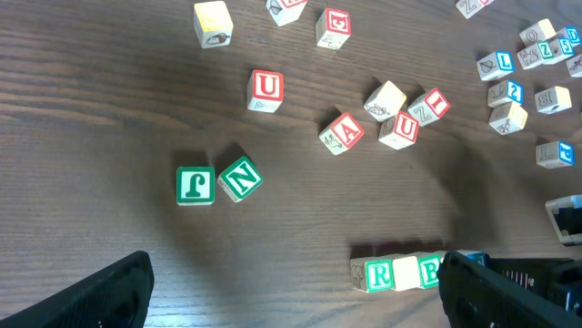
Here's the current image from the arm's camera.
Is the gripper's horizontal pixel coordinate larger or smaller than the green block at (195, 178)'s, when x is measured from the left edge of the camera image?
larger
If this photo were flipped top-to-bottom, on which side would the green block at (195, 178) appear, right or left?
left
